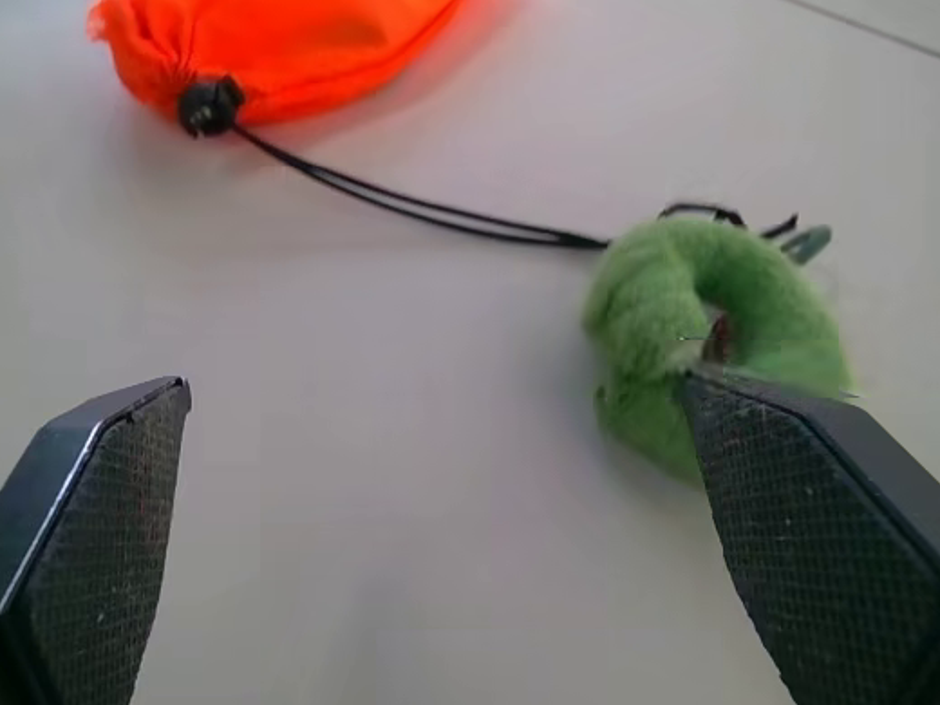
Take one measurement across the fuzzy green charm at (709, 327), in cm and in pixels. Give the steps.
True size: about 5.3 cm
Endpoints: (595, 400), (799, 271)
Size in pixels = sqrt((799 - 595)^2 + (400 - 271)^2) = 241 px
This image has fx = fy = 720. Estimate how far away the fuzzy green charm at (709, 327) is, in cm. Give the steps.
Depth = focal length * true size / size in pixels = 720 * 5.3 / 241 = 15.8 cm
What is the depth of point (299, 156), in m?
0.239
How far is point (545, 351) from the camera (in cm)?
17.6
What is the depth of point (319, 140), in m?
0.245
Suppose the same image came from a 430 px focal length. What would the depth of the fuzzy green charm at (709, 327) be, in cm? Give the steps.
Depth = focal length * true size / size in pixels = 430 * 5.3 / 241 = 9.5 cm
